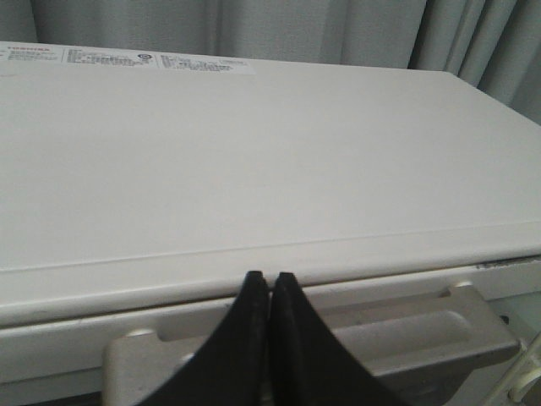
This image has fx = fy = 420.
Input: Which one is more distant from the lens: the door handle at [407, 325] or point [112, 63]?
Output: point [112, 63]
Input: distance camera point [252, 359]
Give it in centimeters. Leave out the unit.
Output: 7.3
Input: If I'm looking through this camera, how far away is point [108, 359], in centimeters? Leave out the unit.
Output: 11.2
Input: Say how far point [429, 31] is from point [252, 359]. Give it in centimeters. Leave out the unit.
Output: 48.0
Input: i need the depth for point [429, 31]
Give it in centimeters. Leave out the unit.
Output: 46.9
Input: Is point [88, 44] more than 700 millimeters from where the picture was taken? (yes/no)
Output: No
